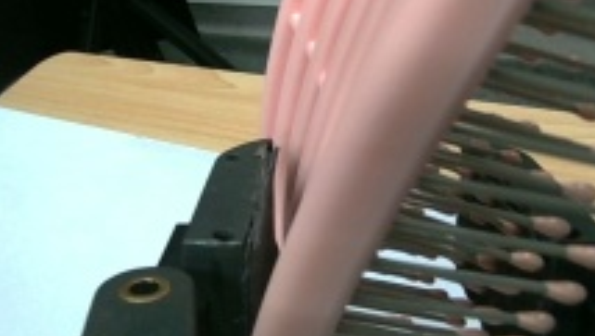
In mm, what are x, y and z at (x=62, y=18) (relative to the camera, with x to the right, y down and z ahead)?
(-554, -356, 1434)

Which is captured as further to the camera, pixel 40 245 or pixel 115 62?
pixel 115 62

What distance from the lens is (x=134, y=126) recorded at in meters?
0.429

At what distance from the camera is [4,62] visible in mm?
1353

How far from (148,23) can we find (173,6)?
0.076 m

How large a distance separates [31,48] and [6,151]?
3.641 ft

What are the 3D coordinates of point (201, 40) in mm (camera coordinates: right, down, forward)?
(-244, -328, 1548)

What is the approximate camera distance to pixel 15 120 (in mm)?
434

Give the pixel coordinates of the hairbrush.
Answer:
[382,95]

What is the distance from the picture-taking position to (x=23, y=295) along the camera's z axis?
1.011ft

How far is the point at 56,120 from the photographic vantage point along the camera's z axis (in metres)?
0.422

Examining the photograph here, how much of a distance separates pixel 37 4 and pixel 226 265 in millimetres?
1476

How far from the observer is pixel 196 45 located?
1533 mm

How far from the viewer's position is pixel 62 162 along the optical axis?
1.265 feet

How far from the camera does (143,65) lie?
493mm

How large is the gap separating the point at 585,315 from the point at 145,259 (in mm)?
258

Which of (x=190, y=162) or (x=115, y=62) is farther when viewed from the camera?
(x=115, y=62)
